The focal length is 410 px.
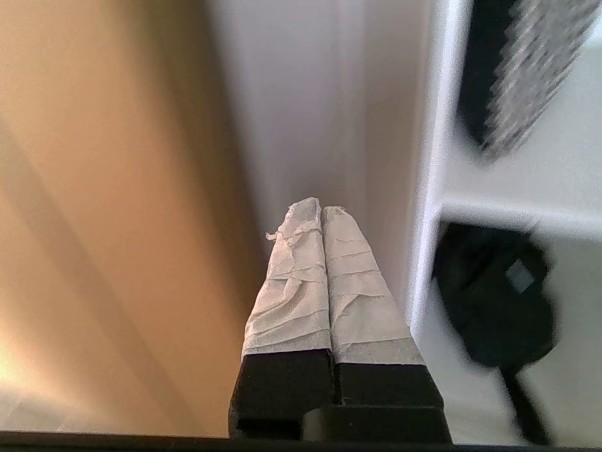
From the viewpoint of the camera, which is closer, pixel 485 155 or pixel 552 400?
pixel 485 155

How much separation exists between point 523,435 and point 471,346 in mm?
156

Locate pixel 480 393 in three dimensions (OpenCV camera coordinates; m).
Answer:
(0.313, 0.292, 0.715)

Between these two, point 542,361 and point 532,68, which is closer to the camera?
point 532,68

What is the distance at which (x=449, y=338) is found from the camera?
79.4cm

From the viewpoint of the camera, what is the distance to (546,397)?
69.7 centimetres

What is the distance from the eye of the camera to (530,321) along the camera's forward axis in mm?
688

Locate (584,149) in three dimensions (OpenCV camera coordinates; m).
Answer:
(0.320, -0.086, 0.473)

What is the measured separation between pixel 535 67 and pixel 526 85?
19mm

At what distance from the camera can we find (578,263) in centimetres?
88.4

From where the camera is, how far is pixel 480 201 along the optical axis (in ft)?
1.388

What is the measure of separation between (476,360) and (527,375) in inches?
3.26

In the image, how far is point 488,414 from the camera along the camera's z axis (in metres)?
0.690

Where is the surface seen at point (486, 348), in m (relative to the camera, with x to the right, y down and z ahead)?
(0.332, 0.221, 0.740)

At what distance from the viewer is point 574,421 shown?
666 mm

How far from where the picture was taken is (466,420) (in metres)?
0.686

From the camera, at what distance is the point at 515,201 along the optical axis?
16.49 inches

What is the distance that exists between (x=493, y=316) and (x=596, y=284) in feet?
1.027

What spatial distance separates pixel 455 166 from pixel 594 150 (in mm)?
159

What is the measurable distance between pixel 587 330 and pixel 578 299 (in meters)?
0.072

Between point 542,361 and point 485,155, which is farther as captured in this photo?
point 542,361
